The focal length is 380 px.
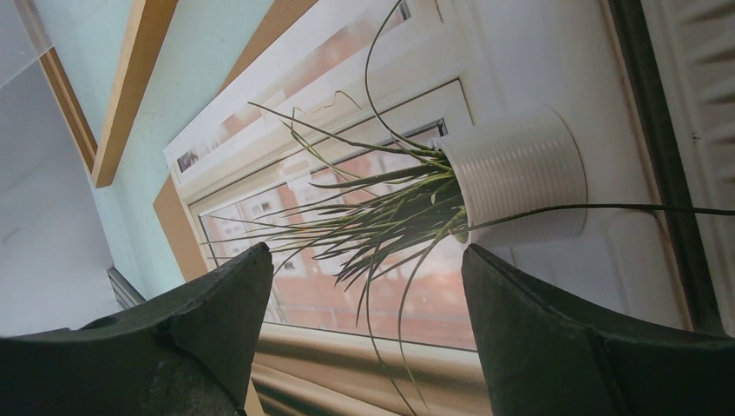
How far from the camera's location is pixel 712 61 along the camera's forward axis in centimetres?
8.9

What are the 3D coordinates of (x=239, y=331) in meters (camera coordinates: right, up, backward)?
(-0.038, -0.036, -0.111)

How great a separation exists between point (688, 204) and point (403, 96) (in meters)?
0.100

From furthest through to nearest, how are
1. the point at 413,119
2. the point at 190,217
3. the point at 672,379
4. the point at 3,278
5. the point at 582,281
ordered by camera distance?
the point at 3,278
the point at 190,217
the point at 413,119
the point at 582,281
the point at 672,379

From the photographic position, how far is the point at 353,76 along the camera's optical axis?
167 mm

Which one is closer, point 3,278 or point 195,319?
point 195,319

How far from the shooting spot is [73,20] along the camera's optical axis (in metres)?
0.420

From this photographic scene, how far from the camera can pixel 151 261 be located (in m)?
0.499

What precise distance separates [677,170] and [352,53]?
0.125 m

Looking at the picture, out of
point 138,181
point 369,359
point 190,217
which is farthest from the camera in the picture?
point 138,181

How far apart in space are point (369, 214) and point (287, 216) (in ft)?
0.241

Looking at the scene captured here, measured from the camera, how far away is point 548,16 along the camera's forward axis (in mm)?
109

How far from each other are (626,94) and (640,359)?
8.0cm

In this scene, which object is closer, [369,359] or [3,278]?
[369,359]

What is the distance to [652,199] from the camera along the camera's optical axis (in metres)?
0.105

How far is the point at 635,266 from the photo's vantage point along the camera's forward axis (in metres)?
0.113

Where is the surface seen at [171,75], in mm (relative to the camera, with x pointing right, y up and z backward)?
(-154, 104, -293)

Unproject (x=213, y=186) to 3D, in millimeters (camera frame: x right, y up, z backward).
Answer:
(-122, 17, -298)

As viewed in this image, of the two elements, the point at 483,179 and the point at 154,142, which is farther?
the point at 154,142

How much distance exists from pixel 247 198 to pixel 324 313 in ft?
0.321

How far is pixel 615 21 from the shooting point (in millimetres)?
99

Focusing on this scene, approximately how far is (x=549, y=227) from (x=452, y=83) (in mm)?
61

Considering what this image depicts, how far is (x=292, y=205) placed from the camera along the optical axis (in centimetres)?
23.2
